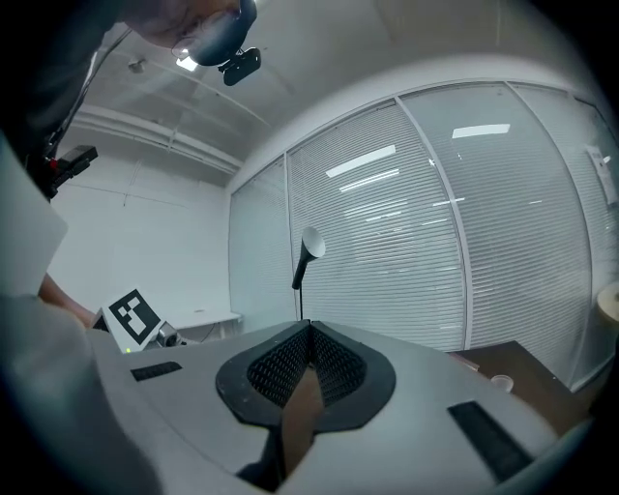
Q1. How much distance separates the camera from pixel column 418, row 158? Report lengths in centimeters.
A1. About 63.1 centimeters.

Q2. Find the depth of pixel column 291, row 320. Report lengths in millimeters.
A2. About 1029 millimeters.

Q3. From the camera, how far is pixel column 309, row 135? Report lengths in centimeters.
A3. About 104.3 centimeters.

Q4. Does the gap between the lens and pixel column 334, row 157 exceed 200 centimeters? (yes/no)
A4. No.

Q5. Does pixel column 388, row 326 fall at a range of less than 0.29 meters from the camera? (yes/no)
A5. No.

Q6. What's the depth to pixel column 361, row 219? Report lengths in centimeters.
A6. About 80.7 centimeters.

